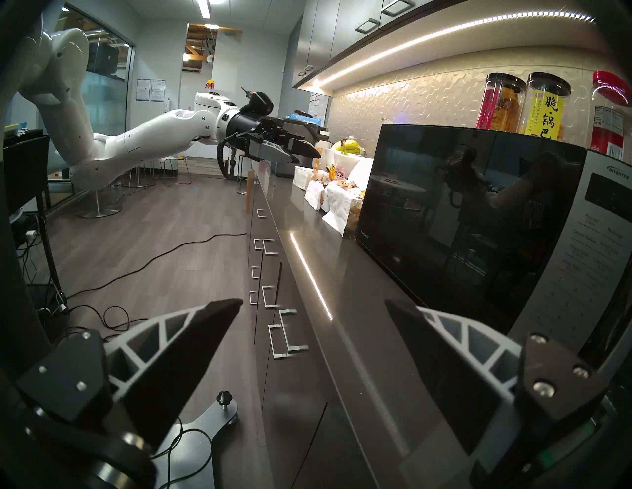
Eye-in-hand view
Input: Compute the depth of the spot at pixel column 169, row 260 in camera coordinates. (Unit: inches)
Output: 74.0 inches
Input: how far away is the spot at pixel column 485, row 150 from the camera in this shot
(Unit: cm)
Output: 30.5 centimeters
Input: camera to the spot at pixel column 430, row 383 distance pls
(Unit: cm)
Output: 8.0 centimeters
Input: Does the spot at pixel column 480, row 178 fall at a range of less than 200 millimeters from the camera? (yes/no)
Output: no
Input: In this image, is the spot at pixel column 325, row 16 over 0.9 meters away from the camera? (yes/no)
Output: yes
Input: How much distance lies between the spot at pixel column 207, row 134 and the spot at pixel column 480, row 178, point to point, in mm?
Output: 501 millimeters
